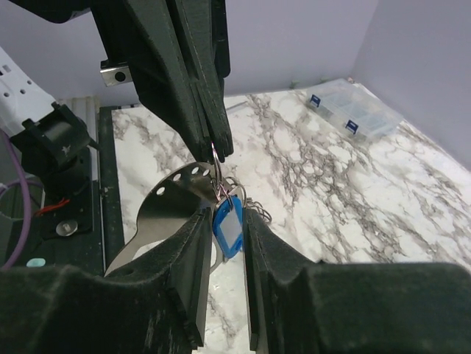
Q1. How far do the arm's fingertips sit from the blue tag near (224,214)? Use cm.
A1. 0.5cm

